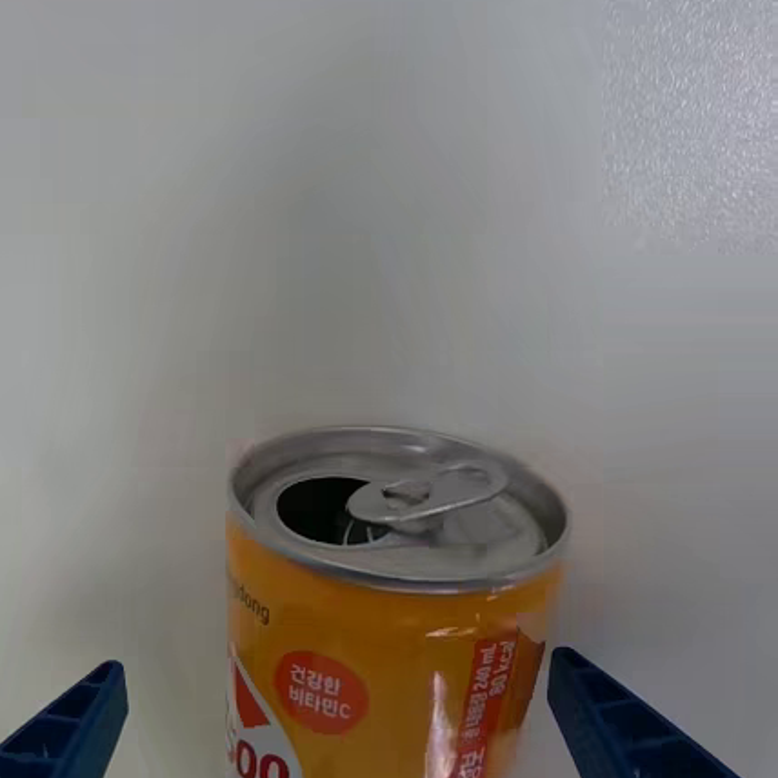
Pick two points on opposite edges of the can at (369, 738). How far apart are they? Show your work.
Physical size ~ 4.5 cm
Opposite edges: (227, 736), (512, 741)
Size in the image = sqrt((512 - 227)**2 + (741 - 736)**2) = 285 px
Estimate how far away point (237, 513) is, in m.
0.10
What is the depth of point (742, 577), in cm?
12.5
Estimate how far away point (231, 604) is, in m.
0.11
